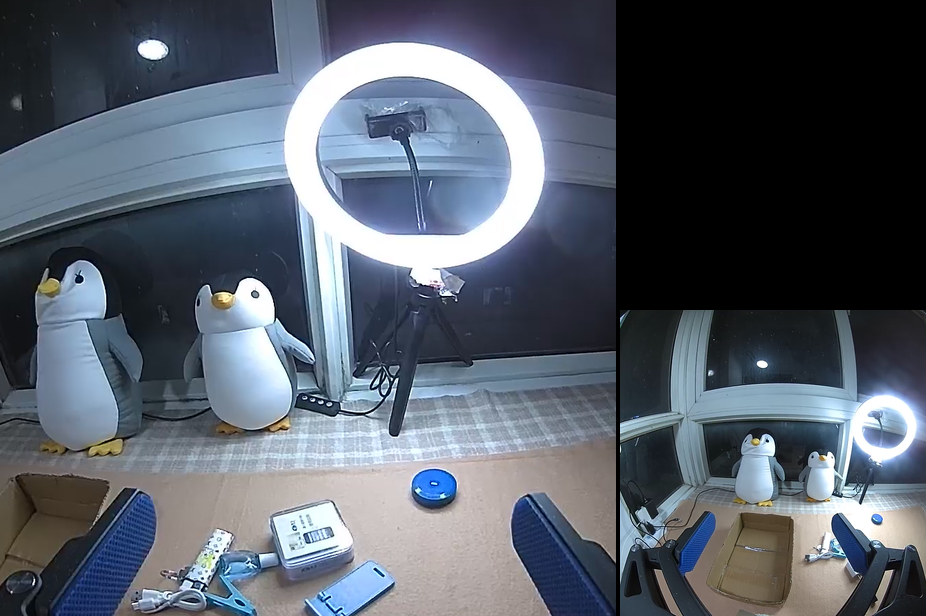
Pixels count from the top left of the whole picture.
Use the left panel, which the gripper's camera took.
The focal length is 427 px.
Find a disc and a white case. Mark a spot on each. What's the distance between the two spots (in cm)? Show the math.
Disc: pixel (433, 487), depth ~ 44.0 cm
White case: pixel (313, 537), depth ~ 38.3 cm
Offset across the image ~ 13.3 cm
Depth offset = 44.0 - 38.3 = 5.7 cm
Total distance = sqrt(offset across the image**2 + depth offset**2) = sqrt(13.3**2 + 5.7**2) = 14.5 cm
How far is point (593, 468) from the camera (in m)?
0.444
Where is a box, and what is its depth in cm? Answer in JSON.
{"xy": [61, 482], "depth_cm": 41.2}
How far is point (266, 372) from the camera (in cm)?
54.2
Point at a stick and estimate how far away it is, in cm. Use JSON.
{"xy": [209, 559], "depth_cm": 37.6}
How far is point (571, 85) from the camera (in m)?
0.437
